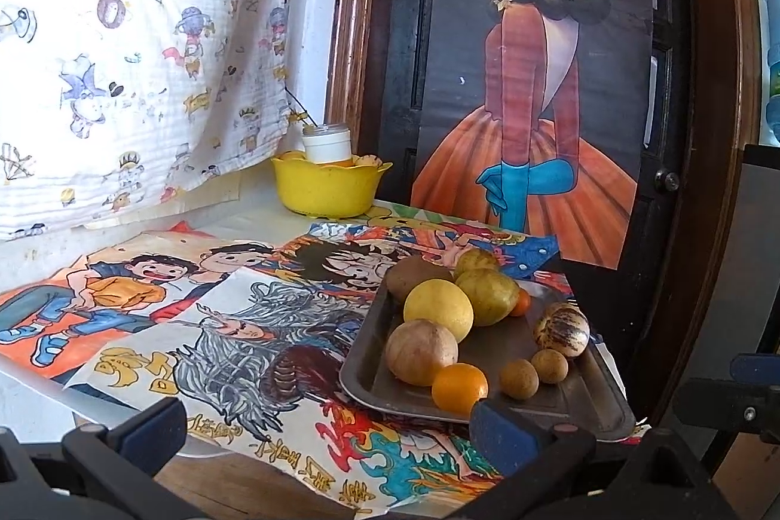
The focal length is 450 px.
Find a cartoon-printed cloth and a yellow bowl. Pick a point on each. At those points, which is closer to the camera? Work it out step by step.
Cartoon-printed cloth: pixel (60, 53), depth ~ 27.6 cm
Yellow bowl: pixel (312, 190), depth ~ 72.2 cm
Compare the depths: 27.6 < 72.2
Closer to the camera: cartoon-printed cloth
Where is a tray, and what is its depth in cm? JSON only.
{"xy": [588, 398], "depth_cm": 28.7}
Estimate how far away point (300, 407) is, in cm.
24.5
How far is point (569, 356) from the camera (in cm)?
32.6
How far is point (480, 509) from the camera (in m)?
0.064
